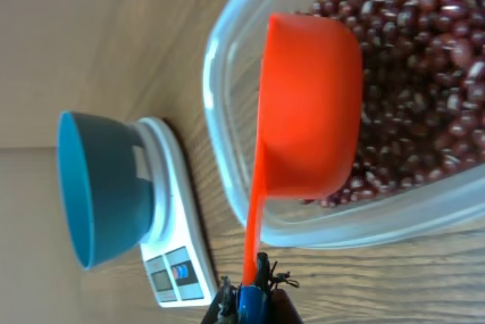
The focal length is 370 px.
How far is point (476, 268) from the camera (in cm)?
16.6
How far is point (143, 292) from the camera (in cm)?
56.8
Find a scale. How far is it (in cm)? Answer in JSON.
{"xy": [174, 252], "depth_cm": 39.5}
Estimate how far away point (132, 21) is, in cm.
49.8
